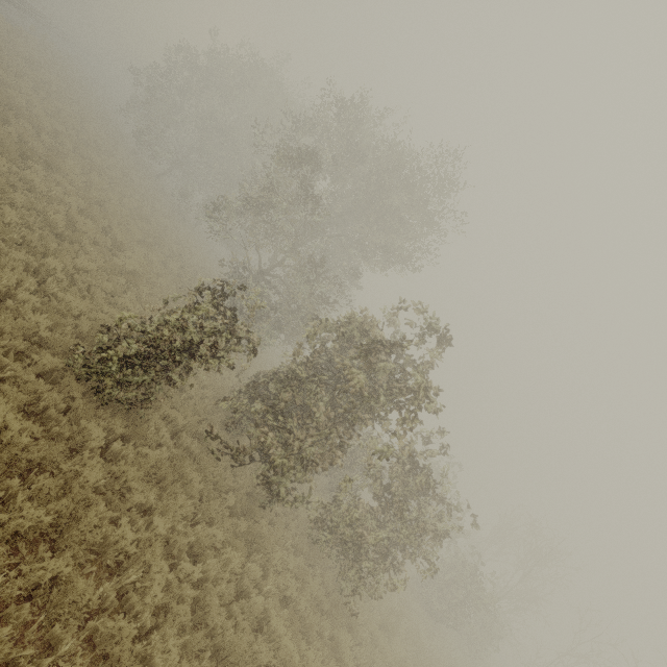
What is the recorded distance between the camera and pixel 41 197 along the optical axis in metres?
10.6

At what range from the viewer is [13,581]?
162 inches

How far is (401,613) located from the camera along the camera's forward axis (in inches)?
574

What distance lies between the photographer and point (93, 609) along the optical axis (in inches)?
191

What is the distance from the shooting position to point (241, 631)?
6523 mm

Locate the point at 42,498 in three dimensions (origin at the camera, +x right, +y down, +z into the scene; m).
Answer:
(-4.25, 2.41, 4.87)

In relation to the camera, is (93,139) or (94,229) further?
(93,139)

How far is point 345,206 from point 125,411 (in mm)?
20237

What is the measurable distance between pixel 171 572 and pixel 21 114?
683 inches

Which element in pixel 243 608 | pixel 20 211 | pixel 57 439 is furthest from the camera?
pixel 20 211

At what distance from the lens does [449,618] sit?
19.2 m

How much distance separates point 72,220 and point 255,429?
31.9ft

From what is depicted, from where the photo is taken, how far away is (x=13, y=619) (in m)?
3.96

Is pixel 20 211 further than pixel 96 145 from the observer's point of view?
No

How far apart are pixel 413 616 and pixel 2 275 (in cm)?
2149

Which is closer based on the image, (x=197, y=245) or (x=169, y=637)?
(x=169, y=637)

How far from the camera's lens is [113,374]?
6.34m

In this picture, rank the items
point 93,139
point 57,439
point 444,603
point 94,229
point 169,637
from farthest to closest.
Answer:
point 93,139 > point 444,603 > point 94,229 > point 57,439 > point 169,637

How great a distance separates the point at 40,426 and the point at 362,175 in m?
21.1

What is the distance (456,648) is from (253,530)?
2225 centimetres

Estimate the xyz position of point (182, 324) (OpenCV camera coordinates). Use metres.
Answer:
(-2.98, -0.18, 6.60)

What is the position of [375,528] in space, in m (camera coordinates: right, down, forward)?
(1.32, 6.13, 10.46)
